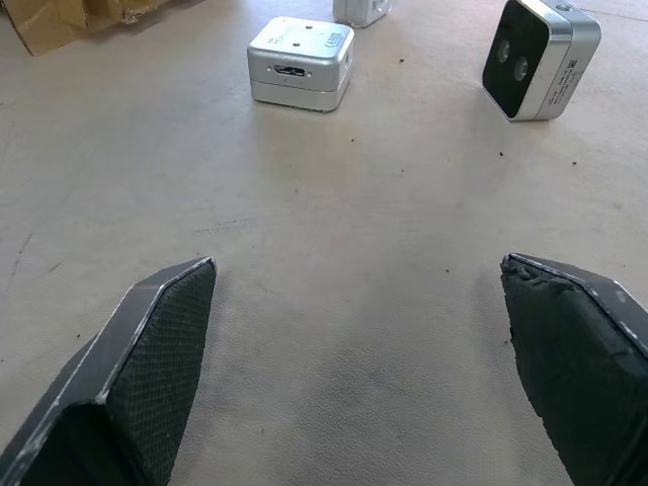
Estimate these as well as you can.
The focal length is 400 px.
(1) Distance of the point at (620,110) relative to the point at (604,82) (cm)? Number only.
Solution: 2.7
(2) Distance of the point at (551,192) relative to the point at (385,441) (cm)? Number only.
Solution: 11.1
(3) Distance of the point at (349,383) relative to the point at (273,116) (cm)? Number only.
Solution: 11.9
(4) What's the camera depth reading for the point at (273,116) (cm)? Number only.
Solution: 17.2
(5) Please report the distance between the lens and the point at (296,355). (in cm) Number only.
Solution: 10.0
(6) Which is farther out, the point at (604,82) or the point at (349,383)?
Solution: point at (604,82)
